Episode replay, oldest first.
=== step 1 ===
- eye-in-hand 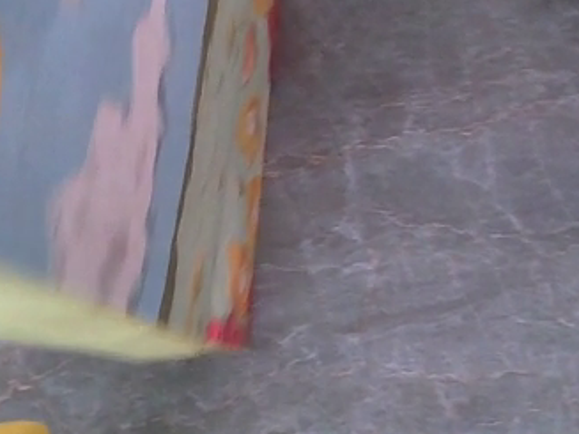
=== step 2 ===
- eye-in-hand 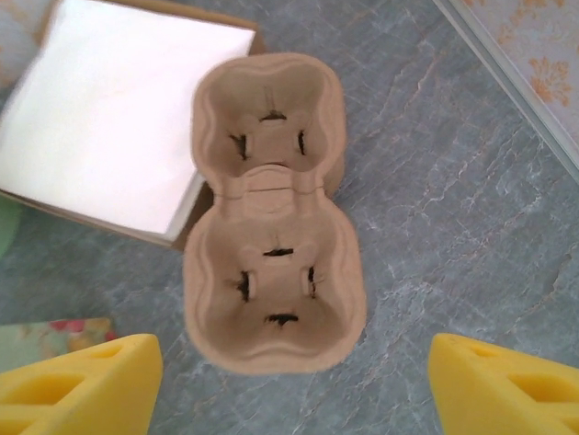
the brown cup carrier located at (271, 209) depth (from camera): 22.6 cm
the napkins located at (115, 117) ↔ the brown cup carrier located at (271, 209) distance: 18.8 cm
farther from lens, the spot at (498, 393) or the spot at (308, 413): The spot at (308, 413)
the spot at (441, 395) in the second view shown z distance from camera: 8.6 cm
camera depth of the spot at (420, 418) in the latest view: 27.7 cm
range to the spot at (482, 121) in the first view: 34.0 cm
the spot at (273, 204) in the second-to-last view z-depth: 35.6 cm
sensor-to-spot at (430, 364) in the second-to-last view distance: 31.6 cm
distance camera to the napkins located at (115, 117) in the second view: 31.5 cm
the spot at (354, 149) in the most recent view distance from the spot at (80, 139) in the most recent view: 24.5 cm
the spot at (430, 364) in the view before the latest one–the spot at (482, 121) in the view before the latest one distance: 12.2 cm
